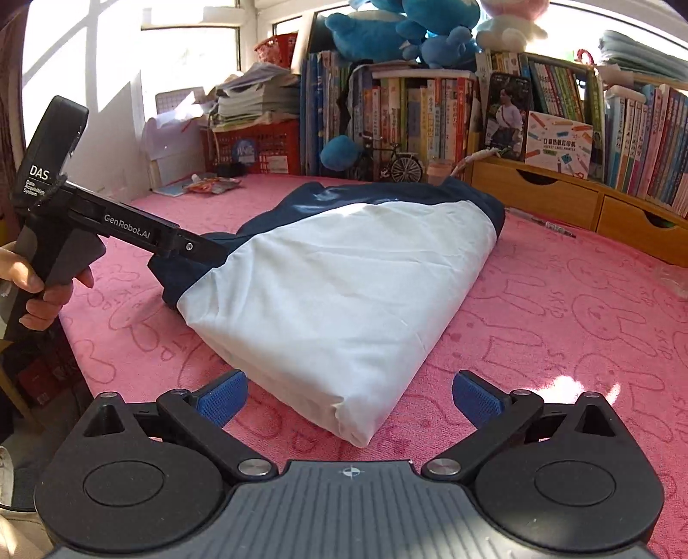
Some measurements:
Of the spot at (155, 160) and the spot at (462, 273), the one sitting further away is the spot at (155, 160).
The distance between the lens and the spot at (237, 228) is 435 mm.
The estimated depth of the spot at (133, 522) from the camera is 33 mm.
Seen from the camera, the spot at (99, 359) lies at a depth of 211 mm.
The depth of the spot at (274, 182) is 655 mm.
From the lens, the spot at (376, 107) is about 573 mm away.
